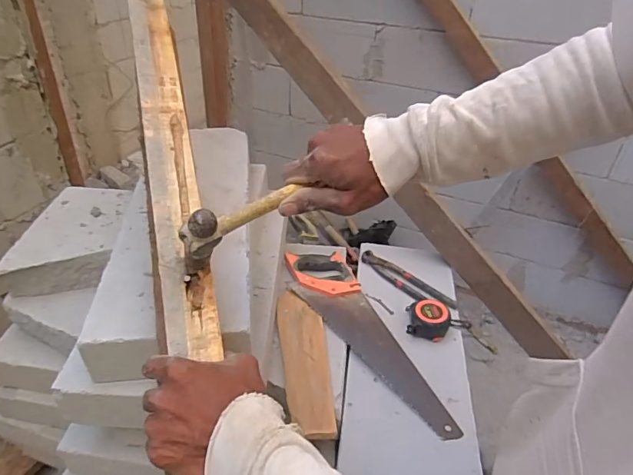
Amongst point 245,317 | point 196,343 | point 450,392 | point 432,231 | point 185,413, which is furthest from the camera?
point 432,231

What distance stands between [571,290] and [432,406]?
1.44 metres

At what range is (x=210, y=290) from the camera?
469 mm

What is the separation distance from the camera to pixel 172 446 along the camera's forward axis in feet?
1.21

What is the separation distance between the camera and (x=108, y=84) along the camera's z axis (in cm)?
251.5

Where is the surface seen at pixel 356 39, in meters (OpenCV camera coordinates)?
(0.147, -0.749, 1.723)

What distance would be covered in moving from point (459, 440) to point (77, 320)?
2.034 feet

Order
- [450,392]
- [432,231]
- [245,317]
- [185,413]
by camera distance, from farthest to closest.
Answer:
1. [432,231]
2. [450,392]
3. [245,317]
4. [185,413]

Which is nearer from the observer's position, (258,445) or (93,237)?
(258,445)

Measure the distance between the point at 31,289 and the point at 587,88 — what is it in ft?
2.69

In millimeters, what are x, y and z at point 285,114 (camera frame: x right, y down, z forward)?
(-143, -551, 2031)

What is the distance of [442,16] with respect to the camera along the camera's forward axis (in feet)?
5.01

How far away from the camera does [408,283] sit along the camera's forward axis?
36.87 inches

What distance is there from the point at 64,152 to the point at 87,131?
127.5 centimetres

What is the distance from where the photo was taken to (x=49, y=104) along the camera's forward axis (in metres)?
1.24

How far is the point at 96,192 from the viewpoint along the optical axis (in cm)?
88.8

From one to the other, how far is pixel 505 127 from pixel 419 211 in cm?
53.2

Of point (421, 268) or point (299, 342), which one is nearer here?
point (299, 342)

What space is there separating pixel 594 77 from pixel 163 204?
43.7cm

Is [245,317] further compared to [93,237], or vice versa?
[93,237]

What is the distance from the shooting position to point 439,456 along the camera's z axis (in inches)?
26.00

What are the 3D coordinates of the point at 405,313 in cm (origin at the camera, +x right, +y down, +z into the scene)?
(16.8, 14.6, 87.4)

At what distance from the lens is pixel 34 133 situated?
1.23 m
